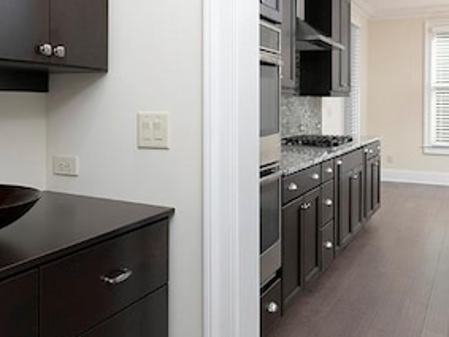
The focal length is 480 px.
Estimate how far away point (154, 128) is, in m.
1.705
